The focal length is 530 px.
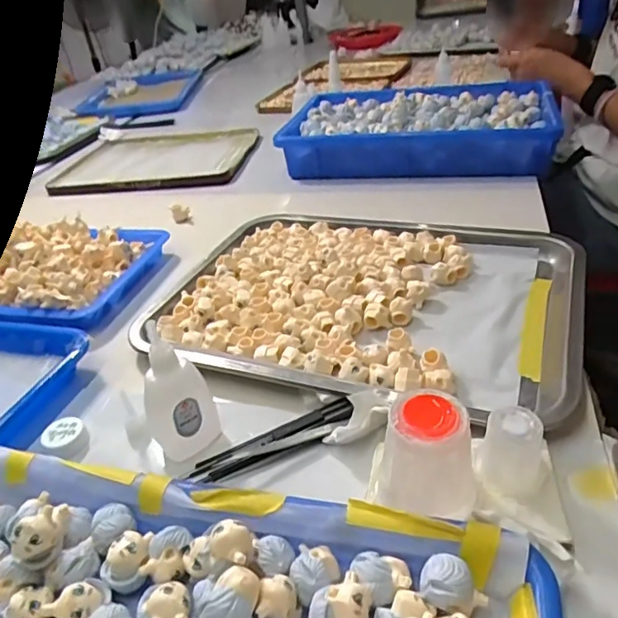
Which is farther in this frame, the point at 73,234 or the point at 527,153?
the point at 527,153

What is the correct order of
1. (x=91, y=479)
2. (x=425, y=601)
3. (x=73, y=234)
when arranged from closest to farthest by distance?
(x=425, y=601), (x=91, y=479), (x=73, y=234)

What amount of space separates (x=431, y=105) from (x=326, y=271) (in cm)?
39.5

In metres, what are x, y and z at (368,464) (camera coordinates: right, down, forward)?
(0.037, 0.098, 0.335)

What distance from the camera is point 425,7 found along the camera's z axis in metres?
1.85

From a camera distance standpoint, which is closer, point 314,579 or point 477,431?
point 314,579

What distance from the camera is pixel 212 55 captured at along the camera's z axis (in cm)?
152.4

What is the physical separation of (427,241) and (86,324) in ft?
1.09

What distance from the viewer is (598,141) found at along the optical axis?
945 mm

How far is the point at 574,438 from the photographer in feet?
1.10

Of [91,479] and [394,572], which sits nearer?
[394,572]

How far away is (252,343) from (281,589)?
0.21 m

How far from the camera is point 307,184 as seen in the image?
0.75m

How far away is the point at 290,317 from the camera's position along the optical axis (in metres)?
0.44

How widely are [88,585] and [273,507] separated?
0.313ft

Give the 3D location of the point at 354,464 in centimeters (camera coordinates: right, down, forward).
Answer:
(2.9, 9.9, 33.7)

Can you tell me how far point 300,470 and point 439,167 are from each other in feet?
1.61

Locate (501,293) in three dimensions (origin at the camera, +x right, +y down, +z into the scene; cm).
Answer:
(16.9, -1.3, 47.0)

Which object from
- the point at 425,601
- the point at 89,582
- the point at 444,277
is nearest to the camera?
the point at 425,601

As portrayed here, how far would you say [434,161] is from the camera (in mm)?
688

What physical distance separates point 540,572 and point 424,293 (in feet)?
0.83

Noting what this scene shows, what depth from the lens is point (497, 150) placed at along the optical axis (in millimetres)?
652

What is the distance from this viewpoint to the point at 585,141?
0.98m
